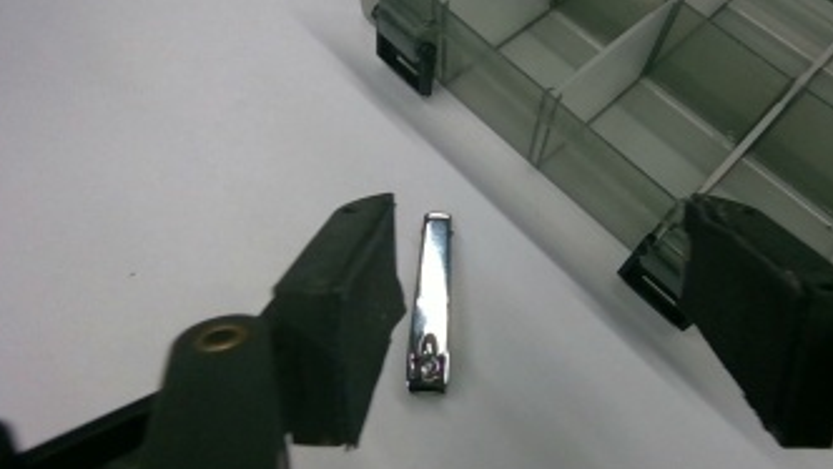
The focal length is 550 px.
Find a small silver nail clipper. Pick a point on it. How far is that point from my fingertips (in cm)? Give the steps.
Where the fingertips would meet: pixel (536, 231), depth ≈ 11.2 cm
Small silver nail clipper: pixel (427, 302), depth ≈ 16.4 cm
Ahead = object depth − fingertip depth = 16.4 − 11.2 = 5.2 cm
Right of the fingertips ≈ -2.9 cm
Down from the fingertips ≈ 2.4 cm
Distance = √(ahead² + right² + down²) = √(5.2² + (-2.9)² + 2.4²) = 6.4 cm
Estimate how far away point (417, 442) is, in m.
0.150
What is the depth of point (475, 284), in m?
0.173
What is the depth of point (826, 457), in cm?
15.7
